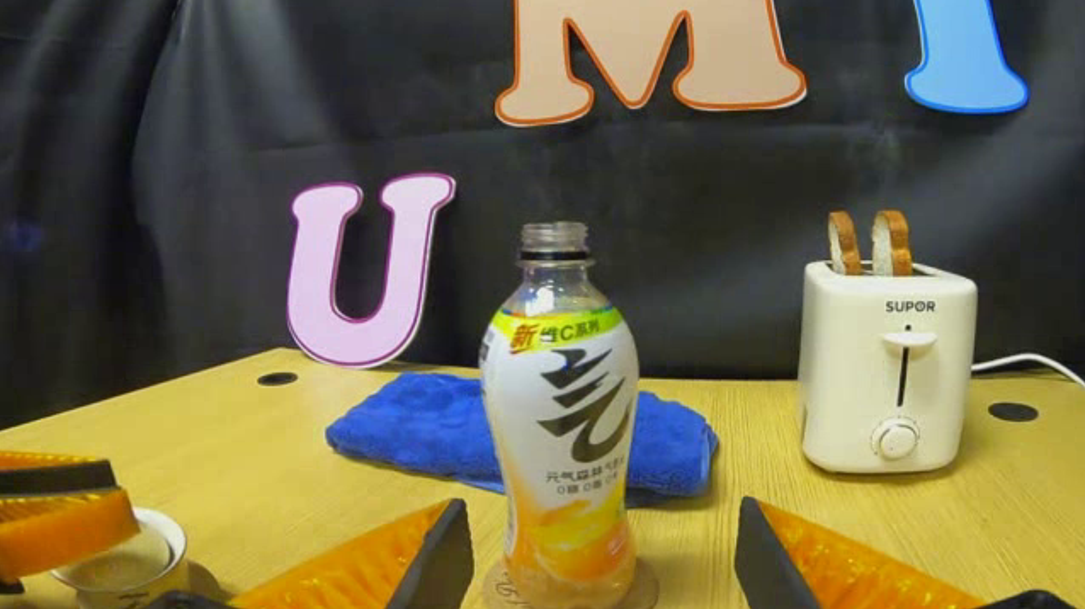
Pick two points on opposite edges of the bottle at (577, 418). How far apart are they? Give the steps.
True size: about 6.0 cm
Edges: (492, 430), (632, 411)
Apparent size = sqrt((632 - 492)^2 + (430 - 411)^2) = 141 px
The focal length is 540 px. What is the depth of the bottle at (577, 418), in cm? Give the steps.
Distance = focal length * true size / apparent size = 540 * 6.0 / 141 = 23.0 cm
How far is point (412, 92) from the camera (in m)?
0.704
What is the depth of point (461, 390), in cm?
53.0
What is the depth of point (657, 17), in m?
0.595
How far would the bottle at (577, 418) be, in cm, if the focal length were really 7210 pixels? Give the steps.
Distance = focal length * true size / apparent size = 7210 * 6.0 / 141 = 306.8 cm
